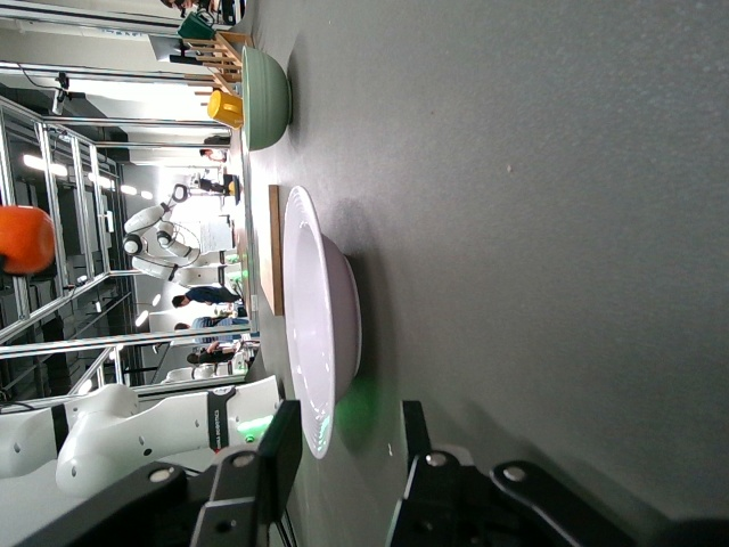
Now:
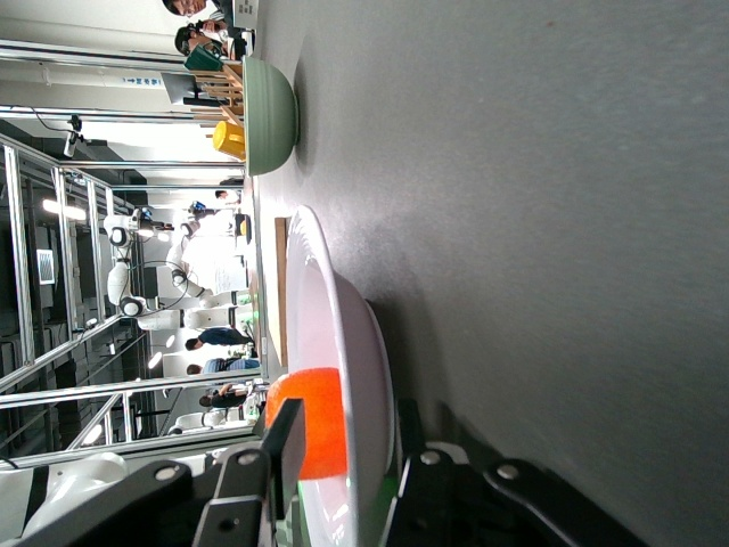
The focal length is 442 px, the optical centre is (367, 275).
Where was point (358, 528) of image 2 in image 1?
[334, 384]
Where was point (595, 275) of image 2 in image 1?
[443, 238]
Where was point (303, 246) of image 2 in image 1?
[299, 215]
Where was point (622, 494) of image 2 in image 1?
[449, 336]
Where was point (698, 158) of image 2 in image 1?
[468, 192]
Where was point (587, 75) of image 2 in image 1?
[441, 144]
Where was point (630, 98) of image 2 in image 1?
[453, 160]
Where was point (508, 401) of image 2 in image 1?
[414, 305]
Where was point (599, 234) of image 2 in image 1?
[444, 219]
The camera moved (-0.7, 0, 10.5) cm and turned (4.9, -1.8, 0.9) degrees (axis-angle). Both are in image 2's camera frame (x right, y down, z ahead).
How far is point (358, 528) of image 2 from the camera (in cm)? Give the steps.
In image 1: (334, 384)
Lens distortion: small
Without the rotation = (334, 384) rotated by (-4.9, 1.8, -0.9) degrees = (349, 425)
Parallax in y = 425 − 528 = -103 px
Pixels from centre = 425 − 275 = 150 px
Depth = (focal length × move down − pixels from centre × move ahead) / parallax = (442 × 0 − 150 × 10.5) / (-103) = (0 − 1575) / (-103) = -1575 / (-103) = 15.3 cm
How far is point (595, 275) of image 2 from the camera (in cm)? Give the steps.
In image 1: (443, 238)
Lens distortion: small
Without the rotation = (443, 238) rotated by (-4.9, 1.8, -0.9) degrees = (457, 274)
Parallax in x = 457 − 595 = -138 px
Pixels from centre = 457 − 367 = 90 px
Depth = (focal length × move right − pixels from centre × move ahead) / parallax = (442 × (-0.7) − 90 × 10.5) / (-138) = (-309.4 − 945) / (-138) = -1254.4 / (-138) = 9.1 cm
